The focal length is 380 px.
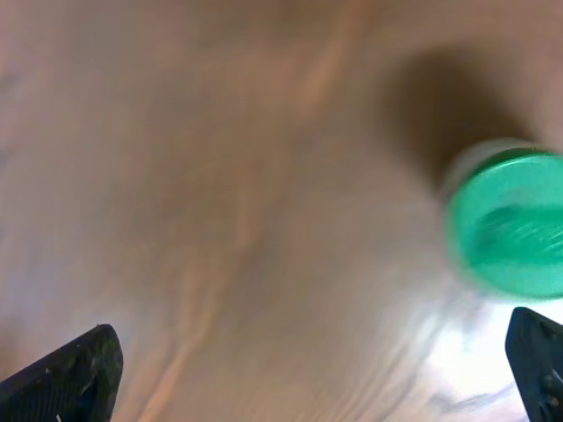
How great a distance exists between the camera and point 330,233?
0.888ft

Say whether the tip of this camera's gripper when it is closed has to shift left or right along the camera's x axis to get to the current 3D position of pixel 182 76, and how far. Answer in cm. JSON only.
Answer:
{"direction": "left", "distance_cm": 7.7}

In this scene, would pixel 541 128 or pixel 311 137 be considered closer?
pixel 541 128

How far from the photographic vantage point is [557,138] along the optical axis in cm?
20.4

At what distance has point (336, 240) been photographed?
0.271 metres

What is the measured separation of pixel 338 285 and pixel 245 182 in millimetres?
103

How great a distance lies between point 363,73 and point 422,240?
11.5 cm

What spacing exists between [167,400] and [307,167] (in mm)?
282

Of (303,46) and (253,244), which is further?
(253,244)

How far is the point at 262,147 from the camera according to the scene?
27.1 centimetres

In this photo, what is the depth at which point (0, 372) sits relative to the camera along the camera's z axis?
47.4 centimetres

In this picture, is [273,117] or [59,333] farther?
[59,333]

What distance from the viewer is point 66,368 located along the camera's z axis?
0.078 m

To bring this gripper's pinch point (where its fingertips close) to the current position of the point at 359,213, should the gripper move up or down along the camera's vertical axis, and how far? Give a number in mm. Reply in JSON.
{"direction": "up", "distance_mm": 32}

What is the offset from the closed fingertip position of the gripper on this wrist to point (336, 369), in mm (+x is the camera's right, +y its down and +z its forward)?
(38, 92, 206)

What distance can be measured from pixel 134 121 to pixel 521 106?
0.270m

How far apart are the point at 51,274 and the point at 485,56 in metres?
0.420

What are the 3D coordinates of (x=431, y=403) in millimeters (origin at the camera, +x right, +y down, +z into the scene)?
(113, 145, 278)

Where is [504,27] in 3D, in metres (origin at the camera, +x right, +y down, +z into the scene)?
(0.123, -0.101, 0.199)

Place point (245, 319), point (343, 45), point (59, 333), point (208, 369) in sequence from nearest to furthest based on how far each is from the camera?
point (343, 45), point (245, 319), point (208, 369), point (59, 333)

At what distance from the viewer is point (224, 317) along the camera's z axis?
1.074ft

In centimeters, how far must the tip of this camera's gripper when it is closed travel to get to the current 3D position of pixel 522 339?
5.2

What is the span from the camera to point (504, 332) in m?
0.244

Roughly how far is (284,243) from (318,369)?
11.0 cm

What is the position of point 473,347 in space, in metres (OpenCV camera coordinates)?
(0.133, 0.095, 0.255)

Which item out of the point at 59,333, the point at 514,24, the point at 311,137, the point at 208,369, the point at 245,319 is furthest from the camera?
the point at 59,333

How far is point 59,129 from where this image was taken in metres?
0.336
